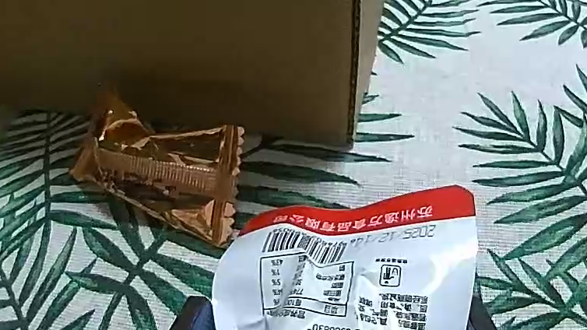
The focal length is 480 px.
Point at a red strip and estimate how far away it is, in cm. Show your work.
Location: (448, 201)
Edges: (242, 230), (473, 200)
Size in the image = sqrt((473 - 242)^2 + (230 - 200)^2) = 233 px
Real size ≈ 5.9 cm
Distance = focal length * real size / size in the image = 480 * 5.9 / 233 = 12.2 cm
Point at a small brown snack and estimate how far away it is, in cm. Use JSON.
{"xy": [180, 177], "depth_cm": 13.9}
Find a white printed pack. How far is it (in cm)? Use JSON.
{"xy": [340, 314], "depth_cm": 10.2}
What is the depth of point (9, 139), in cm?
17.1
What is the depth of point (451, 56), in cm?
20.4
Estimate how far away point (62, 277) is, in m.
0.132
